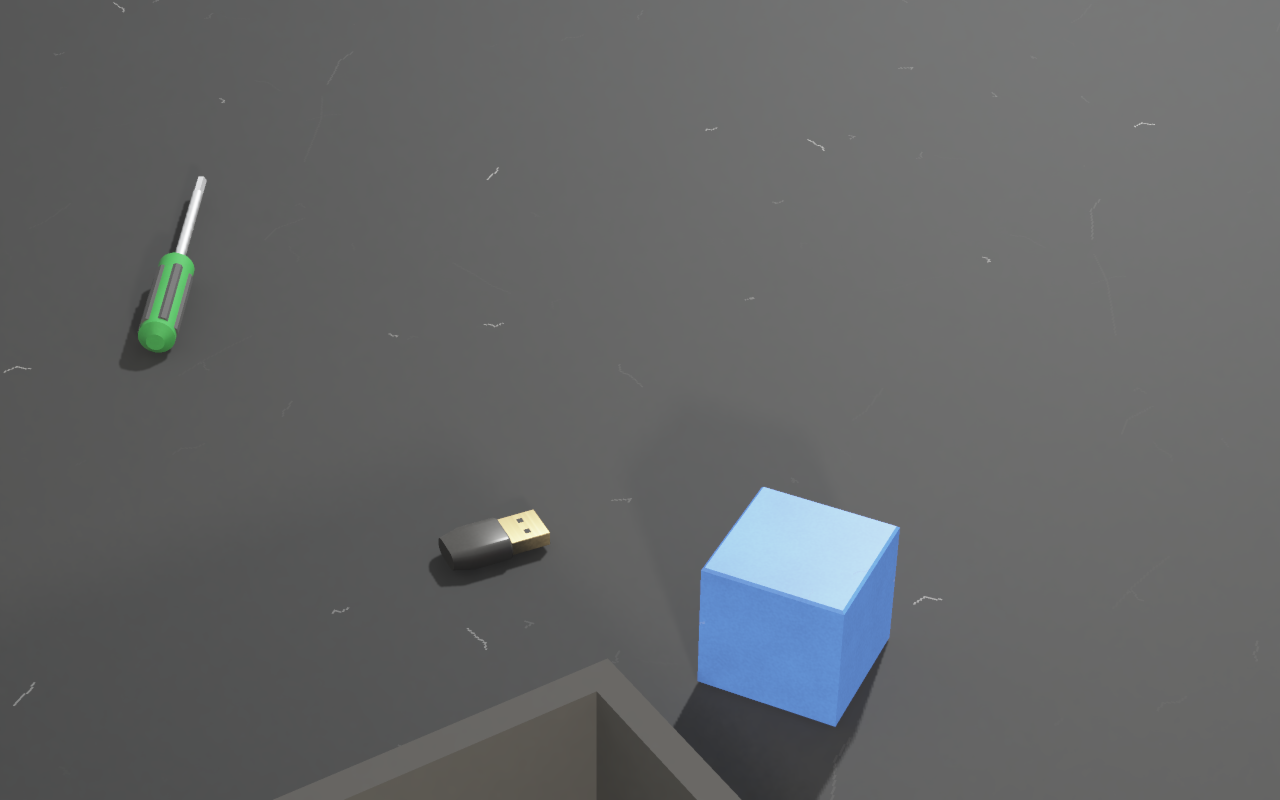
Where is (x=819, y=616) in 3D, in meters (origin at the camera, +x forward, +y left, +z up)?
(0.590, -0.045, -0.055)

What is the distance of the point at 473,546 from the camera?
0.657m

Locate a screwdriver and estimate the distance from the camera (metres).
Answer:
(171, 286), 0.756 metres

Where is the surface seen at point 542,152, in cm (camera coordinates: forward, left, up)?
(85.6, 3.6, 9.1)

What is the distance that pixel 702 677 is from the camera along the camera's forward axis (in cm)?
62.1

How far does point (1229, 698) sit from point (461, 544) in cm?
21.4

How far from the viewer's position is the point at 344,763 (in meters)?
0.597

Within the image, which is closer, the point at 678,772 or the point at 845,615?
the point at 678,772

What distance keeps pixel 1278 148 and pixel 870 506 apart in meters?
0.275

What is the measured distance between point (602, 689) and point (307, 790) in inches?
2.69

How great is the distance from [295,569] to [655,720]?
0.188 m

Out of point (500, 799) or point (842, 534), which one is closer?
point (500, 799)

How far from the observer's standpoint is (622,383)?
0.736 metres

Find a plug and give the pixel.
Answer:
(493, 540)

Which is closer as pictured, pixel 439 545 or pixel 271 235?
pixel 439 545

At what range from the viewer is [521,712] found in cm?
50.4

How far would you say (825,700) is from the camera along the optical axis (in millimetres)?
605

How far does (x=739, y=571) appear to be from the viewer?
59.9cm

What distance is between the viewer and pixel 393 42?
92.7 cm
